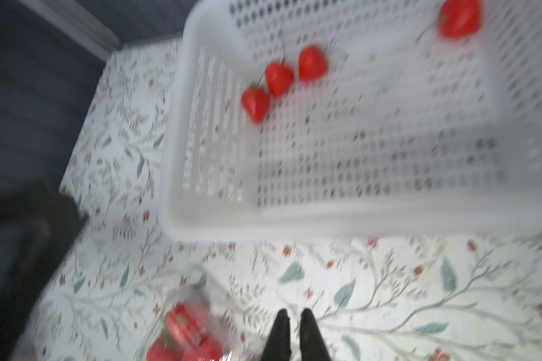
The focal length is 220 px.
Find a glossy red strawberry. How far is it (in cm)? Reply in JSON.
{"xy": [311, 62], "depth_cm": 26.7}
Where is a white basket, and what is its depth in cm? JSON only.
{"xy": [437, 135], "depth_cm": 23.3}
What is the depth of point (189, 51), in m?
0.228
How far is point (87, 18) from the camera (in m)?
0.475
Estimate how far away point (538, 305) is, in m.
0.180
